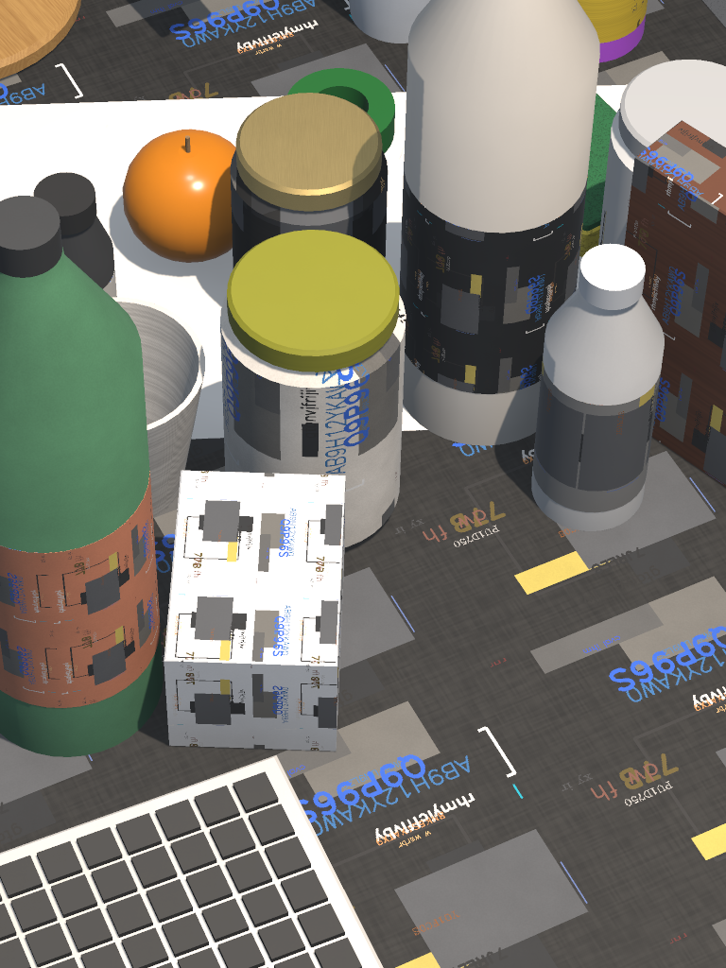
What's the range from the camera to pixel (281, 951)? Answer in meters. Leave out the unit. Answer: 1.30
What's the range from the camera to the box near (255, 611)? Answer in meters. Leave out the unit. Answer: 1.35
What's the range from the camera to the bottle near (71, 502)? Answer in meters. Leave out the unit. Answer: 1.24
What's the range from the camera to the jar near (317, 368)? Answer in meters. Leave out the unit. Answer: 1.35
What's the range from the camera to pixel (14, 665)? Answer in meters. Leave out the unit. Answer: 1.33
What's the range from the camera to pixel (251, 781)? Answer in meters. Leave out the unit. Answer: 1.36
